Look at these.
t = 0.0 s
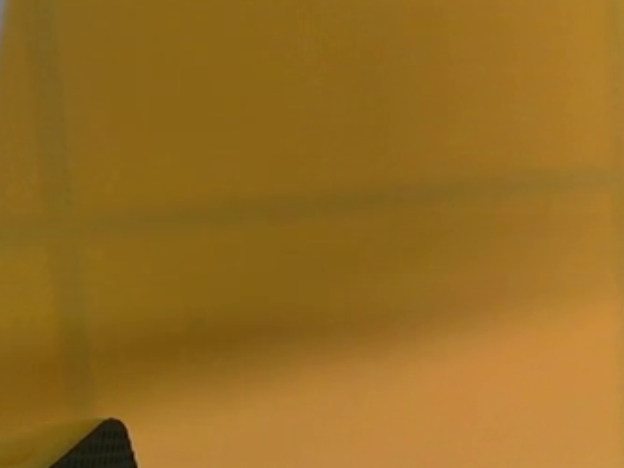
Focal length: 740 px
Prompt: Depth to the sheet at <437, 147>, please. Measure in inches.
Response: 5.0

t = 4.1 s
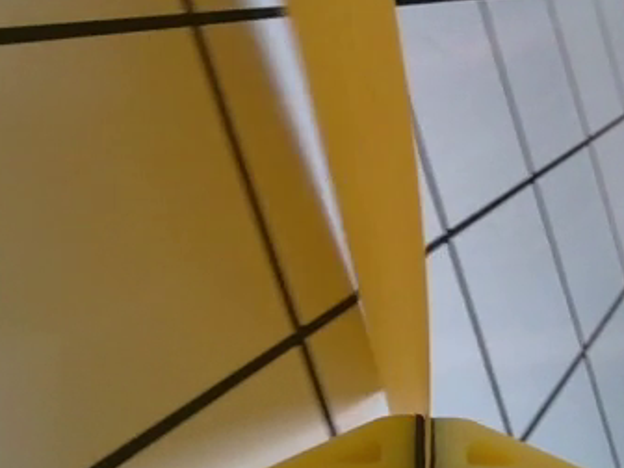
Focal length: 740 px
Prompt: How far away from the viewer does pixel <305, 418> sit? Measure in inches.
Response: 9.0

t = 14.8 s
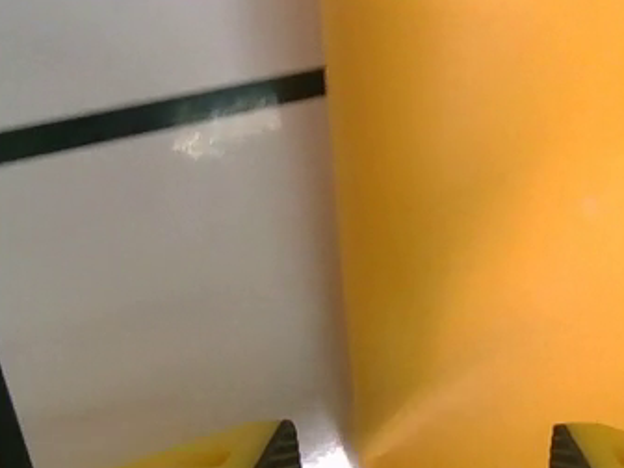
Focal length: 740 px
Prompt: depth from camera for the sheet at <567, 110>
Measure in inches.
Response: 4.4

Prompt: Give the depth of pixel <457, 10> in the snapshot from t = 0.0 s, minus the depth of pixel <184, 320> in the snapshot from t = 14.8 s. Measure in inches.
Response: 1.0

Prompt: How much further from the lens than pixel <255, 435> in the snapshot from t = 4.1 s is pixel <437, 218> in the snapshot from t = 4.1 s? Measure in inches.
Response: 3.5

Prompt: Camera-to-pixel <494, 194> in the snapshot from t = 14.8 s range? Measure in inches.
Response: 4.3

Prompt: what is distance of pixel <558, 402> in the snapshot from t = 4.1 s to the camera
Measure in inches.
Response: 14.0

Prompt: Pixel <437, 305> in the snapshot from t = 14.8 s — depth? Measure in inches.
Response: 4.3

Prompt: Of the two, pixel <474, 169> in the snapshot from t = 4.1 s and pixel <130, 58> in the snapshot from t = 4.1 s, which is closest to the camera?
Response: pixel <130, 58> in the snapshot from t = 4.1 s

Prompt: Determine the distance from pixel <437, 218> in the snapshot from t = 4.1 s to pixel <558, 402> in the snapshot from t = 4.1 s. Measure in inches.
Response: 5.0

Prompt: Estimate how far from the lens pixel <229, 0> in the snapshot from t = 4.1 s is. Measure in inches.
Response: 9.1

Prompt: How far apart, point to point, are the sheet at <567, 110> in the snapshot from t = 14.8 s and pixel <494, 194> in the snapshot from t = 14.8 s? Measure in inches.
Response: 0.7

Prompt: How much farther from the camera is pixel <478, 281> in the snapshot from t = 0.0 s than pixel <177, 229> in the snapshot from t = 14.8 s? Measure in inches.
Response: 1.4

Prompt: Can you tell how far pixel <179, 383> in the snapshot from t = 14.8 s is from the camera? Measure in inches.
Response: 4.0

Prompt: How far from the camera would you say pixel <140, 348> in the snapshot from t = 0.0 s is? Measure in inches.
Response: 4.8

